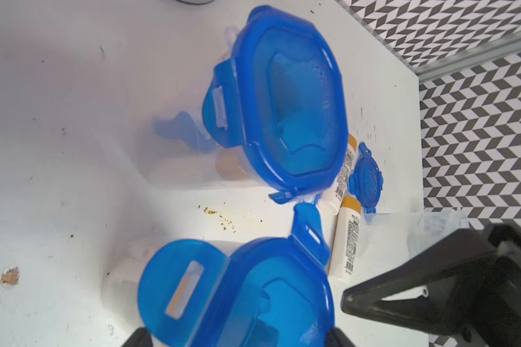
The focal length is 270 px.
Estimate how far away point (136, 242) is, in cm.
22.6
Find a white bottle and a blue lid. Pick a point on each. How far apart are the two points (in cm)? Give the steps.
White bottle: at (349, 218), depth ≈ 40.0 cm
Blue lid: at (365, 181), depth ≈ 46.2 cm
Difference in the image plane ≈ 7.5 cm
Depth difference = 46.2 − 40.0 = 6.2 cm
Distance = √(difference in the image plane² + depth difference²) = √(7.5² + 6.2²) = 9.7 cm
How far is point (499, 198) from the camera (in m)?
0.60
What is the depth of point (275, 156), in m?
0.13
